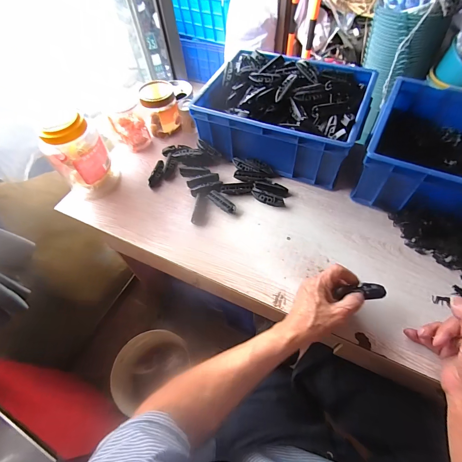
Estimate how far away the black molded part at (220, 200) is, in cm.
57.1
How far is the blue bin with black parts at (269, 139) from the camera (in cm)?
61.6
